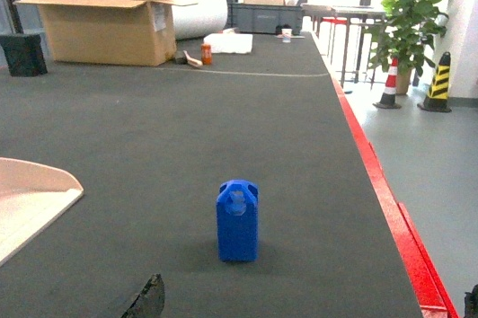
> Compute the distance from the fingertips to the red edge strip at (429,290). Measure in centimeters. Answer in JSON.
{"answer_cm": 34.5}
